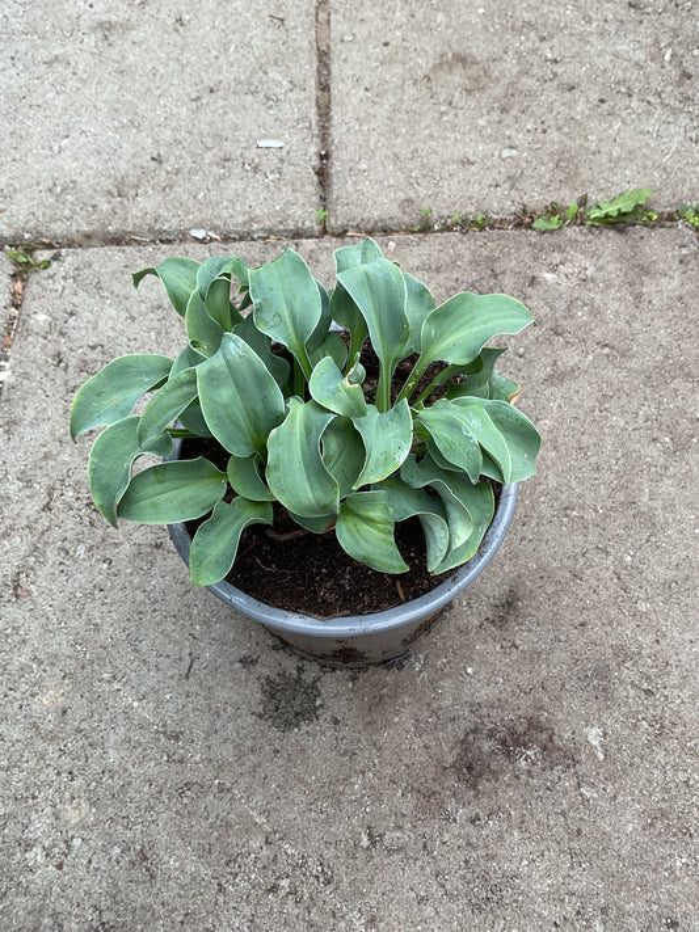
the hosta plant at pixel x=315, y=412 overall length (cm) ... 27.7
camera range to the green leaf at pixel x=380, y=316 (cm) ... 66.0
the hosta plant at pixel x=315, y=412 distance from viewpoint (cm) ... 62.4
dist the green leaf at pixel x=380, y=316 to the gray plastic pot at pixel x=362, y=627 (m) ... 0.201
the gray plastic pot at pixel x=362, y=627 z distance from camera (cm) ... 69.0
